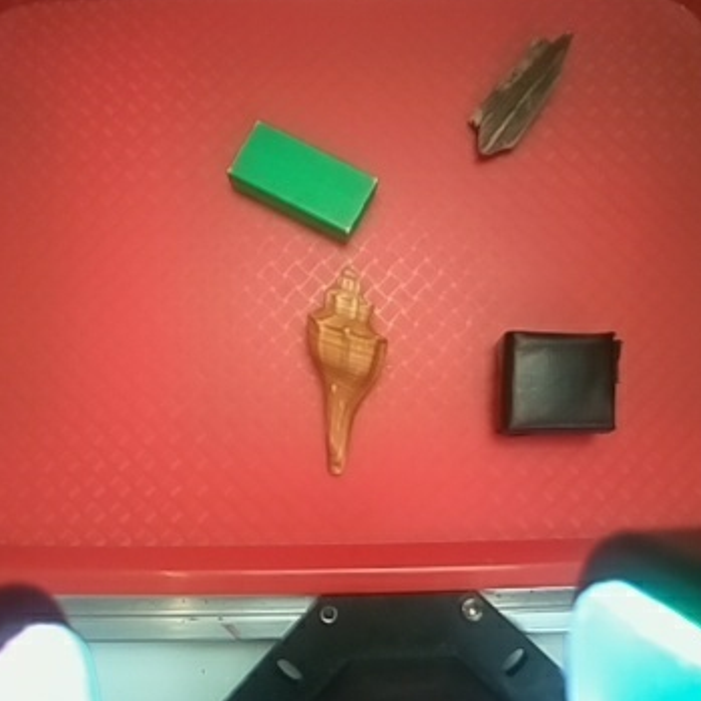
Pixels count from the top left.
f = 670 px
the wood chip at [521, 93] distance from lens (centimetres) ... 30.3
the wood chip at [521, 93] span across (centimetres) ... 2.2
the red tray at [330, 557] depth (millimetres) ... 283
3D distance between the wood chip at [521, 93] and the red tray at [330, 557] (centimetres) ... 22.9
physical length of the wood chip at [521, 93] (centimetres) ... 7.0
